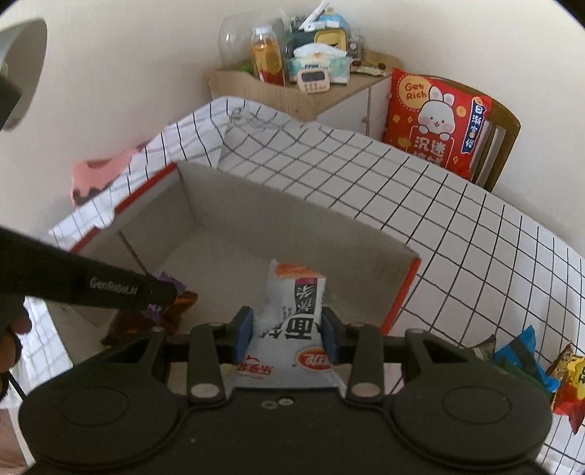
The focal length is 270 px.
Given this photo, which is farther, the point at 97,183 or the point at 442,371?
the point at 97,183

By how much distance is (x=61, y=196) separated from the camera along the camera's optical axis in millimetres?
463

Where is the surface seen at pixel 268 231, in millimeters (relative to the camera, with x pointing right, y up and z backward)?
(-19, 18, -277)

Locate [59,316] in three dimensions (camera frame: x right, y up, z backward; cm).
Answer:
(-20.7, -6.2, -17.6)

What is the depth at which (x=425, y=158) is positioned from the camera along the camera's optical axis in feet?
2.634

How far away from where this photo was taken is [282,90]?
51.8 cm

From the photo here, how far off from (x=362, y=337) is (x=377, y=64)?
3.285 ft

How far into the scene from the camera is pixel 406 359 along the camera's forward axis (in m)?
0.079

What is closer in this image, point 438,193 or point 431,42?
point 438,193

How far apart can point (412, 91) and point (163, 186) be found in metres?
0.826

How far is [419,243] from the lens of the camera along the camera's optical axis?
0.316 meters

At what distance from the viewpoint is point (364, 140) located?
1.546 feet

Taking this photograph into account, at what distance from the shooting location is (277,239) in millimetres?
275

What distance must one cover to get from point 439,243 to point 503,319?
130mm

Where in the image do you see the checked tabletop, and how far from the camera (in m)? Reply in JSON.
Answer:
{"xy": [457, 238], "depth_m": 0.315}

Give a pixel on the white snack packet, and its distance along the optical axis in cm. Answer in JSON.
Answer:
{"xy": [289, 322], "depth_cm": 12.2}

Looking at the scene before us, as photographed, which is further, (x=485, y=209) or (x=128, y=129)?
(x=128, y=129)

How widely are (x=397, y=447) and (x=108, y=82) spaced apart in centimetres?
70.7

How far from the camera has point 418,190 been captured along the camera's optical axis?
375 millimetres
